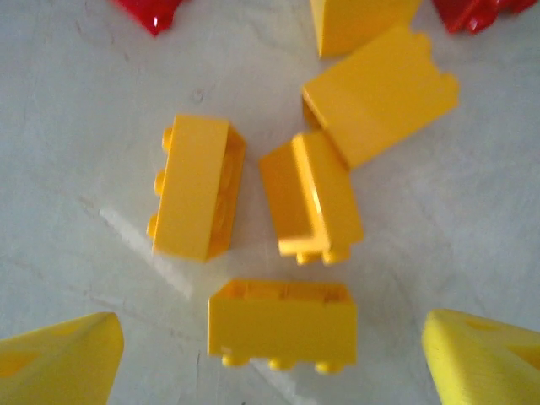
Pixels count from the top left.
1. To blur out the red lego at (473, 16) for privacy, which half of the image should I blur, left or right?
Right.
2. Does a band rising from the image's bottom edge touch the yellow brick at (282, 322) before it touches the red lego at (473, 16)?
Yes.
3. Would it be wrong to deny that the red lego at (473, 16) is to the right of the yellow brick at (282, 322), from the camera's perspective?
Yes.
